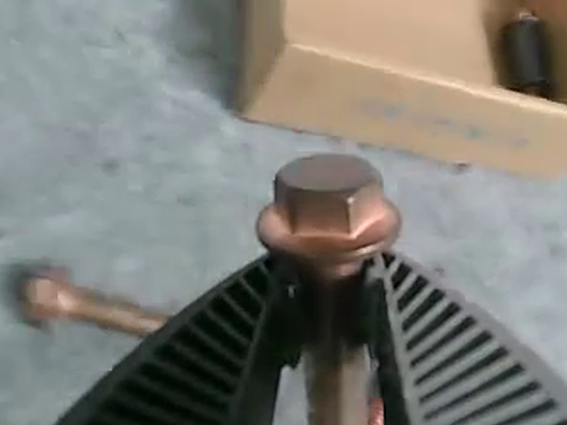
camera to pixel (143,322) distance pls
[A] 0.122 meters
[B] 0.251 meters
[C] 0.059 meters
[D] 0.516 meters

B

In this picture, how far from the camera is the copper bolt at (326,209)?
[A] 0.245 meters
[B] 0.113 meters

B

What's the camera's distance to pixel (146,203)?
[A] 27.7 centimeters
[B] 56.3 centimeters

A

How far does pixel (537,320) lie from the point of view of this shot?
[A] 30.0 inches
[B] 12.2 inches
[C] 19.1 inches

B

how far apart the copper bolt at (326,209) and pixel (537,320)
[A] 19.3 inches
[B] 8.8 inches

B

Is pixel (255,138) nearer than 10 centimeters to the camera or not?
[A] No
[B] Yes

A

